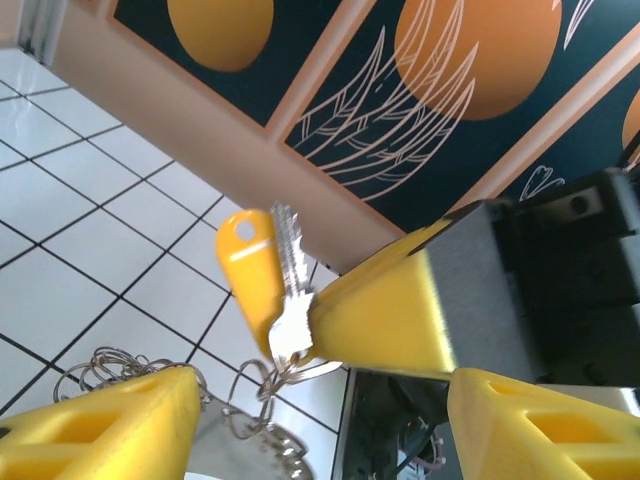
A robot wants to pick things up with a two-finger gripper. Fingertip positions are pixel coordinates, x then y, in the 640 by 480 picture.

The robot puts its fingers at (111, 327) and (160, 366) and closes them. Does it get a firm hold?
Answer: No

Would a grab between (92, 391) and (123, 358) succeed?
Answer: No

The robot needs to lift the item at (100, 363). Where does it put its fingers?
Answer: [[82, 402], [119, 341]]

